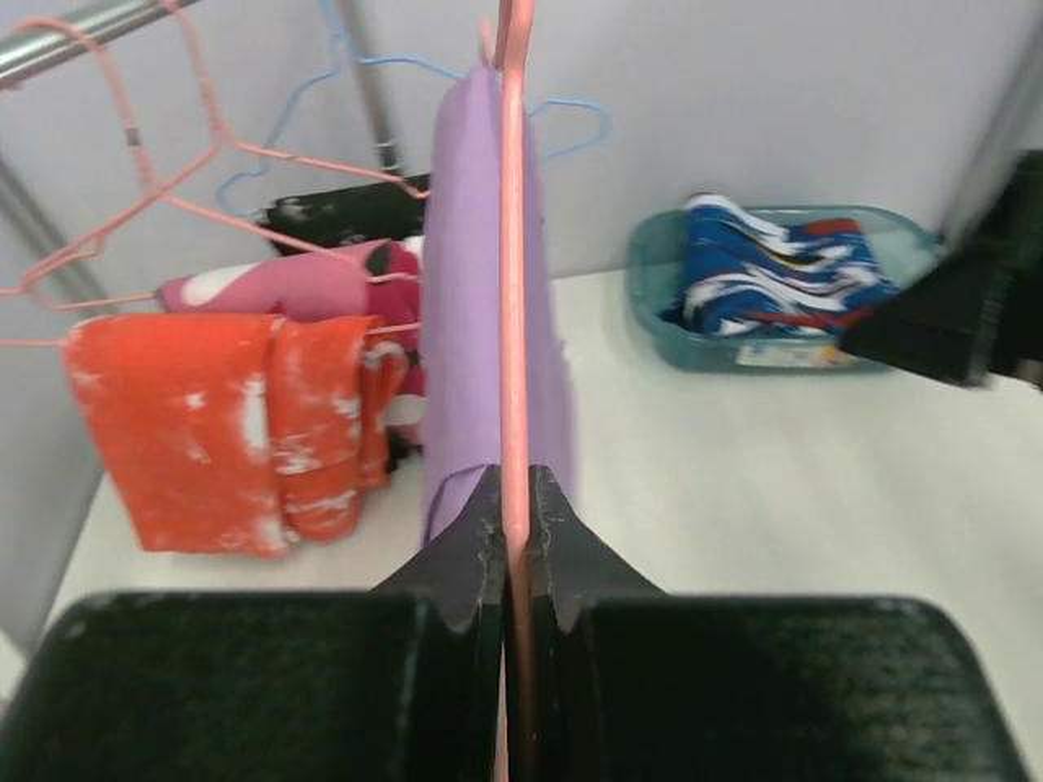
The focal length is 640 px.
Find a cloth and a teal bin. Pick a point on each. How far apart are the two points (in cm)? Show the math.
Cloth: at (237, 427), depth ≈ 51.7 cm
Teal bin: at (903, 248), depth ≈ 80.5 cm
Difference across the image ≈ 74.8 cm
Depth difference = 80.5 - 51.7 = 28.8 cm
Total distance = √(difference across the image² + depth difference²) = √(74.8² + 28.8²) = 80.2 cm
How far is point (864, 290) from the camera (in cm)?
73.1
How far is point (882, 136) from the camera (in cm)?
81.4
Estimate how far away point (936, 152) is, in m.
0.845
